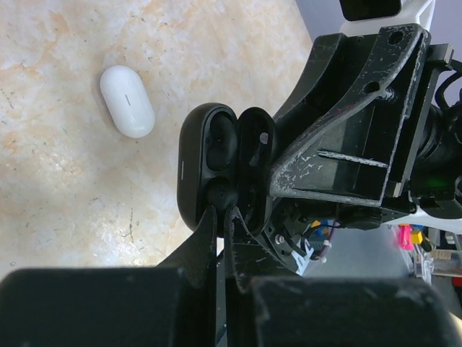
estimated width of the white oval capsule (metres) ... 0.038
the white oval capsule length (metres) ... 0.066
